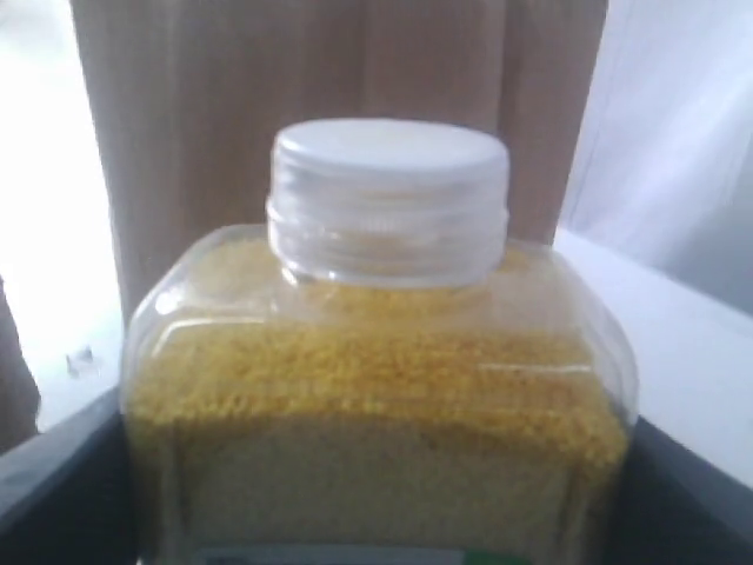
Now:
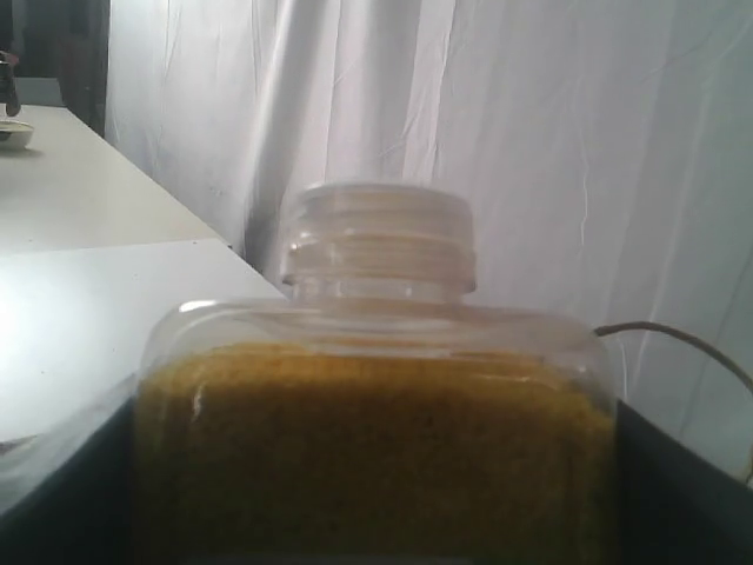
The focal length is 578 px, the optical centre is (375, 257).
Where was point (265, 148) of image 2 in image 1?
out of view
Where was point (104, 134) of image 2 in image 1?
out of view
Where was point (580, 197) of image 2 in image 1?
out of view
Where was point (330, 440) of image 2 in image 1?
moved
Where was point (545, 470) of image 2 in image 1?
on the gripper
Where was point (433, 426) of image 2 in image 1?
moved
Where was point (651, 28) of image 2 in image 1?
out of view
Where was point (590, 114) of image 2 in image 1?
out of view
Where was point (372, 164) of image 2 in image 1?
out of view
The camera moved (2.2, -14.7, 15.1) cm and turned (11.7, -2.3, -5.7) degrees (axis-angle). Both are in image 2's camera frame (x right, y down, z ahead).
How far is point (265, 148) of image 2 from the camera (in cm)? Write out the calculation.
Match in image 1: out of view, so can't triangulate
Depth ~ 114.3 cm
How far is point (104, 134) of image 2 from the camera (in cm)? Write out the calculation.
Match in image 1: out of view, so can't triangulate
Depth ~ 227.0 cm
